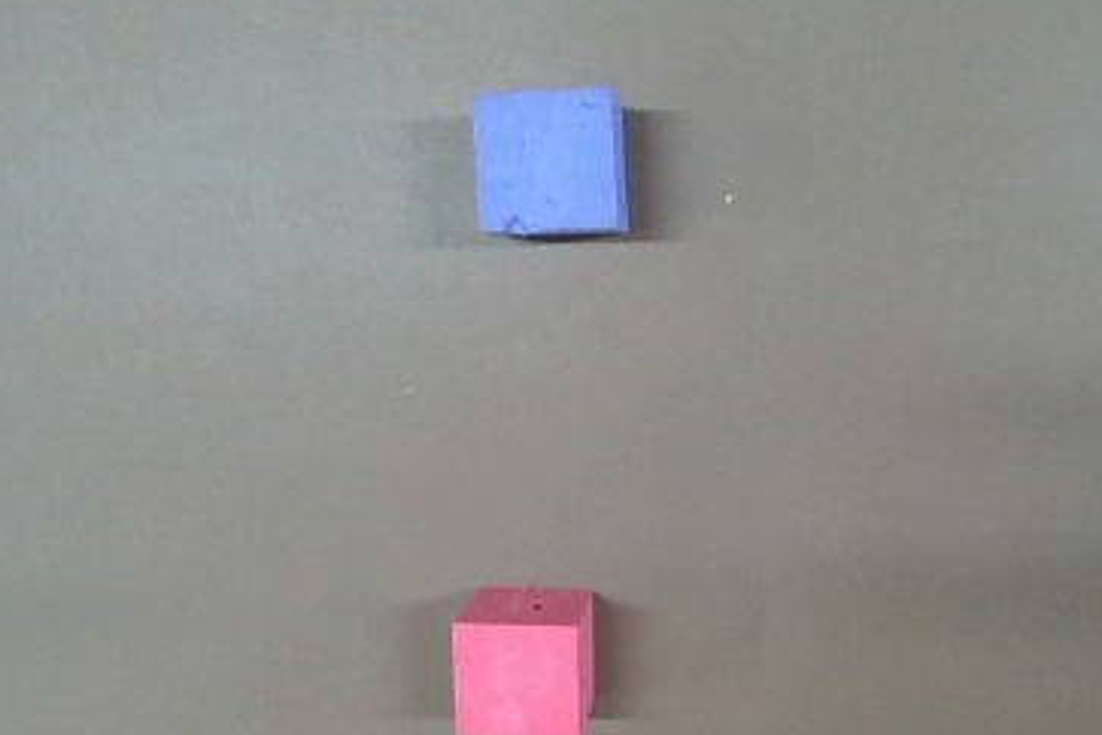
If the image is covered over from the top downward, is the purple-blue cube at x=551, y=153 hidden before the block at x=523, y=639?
yes

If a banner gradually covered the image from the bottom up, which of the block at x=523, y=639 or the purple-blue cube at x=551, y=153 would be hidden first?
the block

